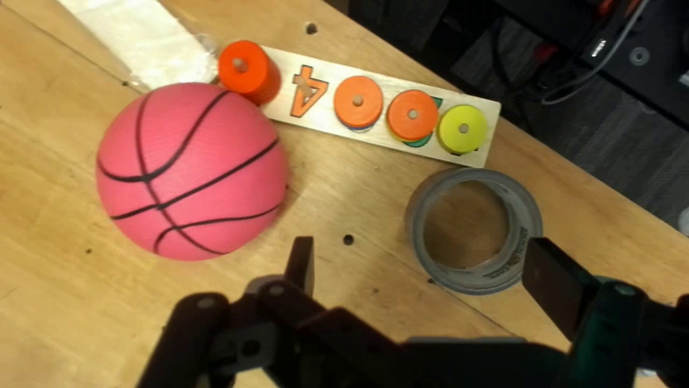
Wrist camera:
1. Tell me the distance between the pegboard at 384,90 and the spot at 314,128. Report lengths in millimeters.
approximately 62 millimeters
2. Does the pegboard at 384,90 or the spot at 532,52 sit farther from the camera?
the spot at 532,52
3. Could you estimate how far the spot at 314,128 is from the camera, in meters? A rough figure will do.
approximately 0.31 meters
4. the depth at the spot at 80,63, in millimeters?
approximately 330 millimeters
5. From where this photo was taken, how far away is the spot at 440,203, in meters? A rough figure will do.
approximately 0.33 meters
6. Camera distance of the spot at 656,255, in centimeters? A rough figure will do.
approximately 32 centimeters
